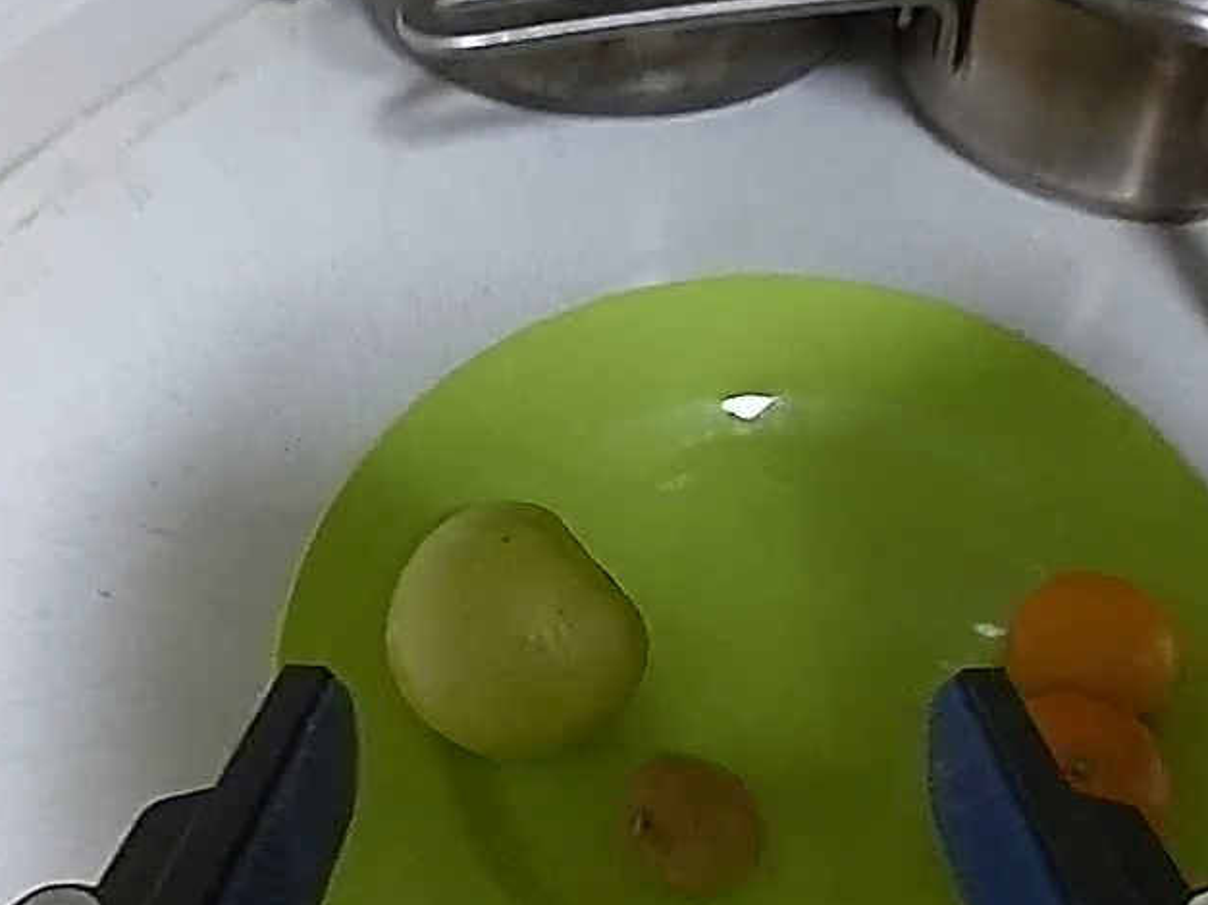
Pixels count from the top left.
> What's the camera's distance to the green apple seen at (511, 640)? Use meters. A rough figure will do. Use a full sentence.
Looking through the camera, the green apple seen at (511, 640) is about 0.21 m away.
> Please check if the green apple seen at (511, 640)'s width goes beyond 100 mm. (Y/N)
N
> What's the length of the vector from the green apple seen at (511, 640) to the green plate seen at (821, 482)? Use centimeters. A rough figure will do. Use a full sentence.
Going straight from the green apple seen at (511, 640) to the green plate seen at (821, 482) covers 10 cm.
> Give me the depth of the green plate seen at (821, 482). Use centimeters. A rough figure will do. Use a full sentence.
The green plate seen at (821, 482) appears at a camera distance of 28 cm.
